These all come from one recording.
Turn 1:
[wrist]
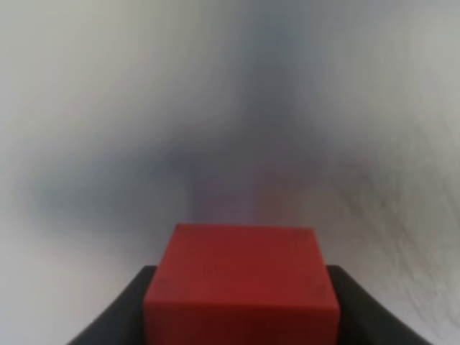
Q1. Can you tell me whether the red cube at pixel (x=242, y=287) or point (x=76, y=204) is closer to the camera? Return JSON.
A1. {"result": "red cube at pixel (x=242, y=287)"}

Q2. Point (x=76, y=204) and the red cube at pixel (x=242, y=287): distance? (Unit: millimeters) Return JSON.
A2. {"result_mm": 84}

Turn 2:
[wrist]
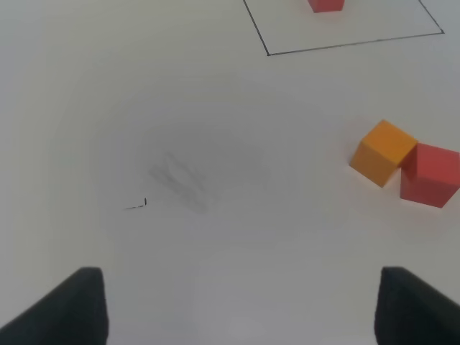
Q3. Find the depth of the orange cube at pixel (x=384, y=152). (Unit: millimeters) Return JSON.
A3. {"result_mm": 384}

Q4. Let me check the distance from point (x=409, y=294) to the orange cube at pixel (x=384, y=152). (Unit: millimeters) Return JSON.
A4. {"result_mm": 298}

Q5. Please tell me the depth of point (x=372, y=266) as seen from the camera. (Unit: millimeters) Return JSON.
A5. {"result_mm": 367}

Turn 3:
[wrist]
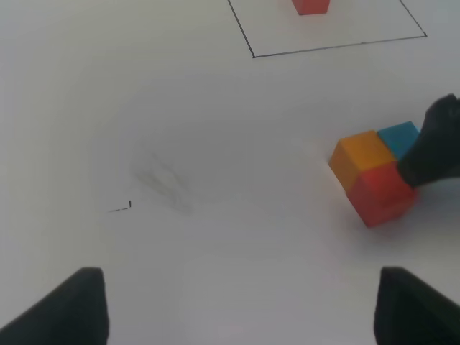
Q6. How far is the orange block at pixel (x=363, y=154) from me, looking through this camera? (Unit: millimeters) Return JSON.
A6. {"result_mm": 388}

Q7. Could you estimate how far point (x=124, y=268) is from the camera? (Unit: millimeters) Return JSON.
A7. {"result_mm": 354}

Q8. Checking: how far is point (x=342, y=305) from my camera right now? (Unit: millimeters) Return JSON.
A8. {"result_mm": 351}

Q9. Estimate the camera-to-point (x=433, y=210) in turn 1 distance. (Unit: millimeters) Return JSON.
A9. {"result_mm": 147}

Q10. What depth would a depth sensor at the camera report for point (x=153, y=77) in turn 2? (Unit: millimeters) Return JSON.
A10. {"result_mm": 476}

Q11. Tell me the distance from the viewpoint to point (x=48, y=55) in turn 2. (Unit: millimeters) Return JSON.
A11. {"result_mm": 486}

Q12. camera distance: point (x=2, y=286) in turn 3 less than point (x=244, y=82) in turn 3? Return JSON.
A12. {"result": true}

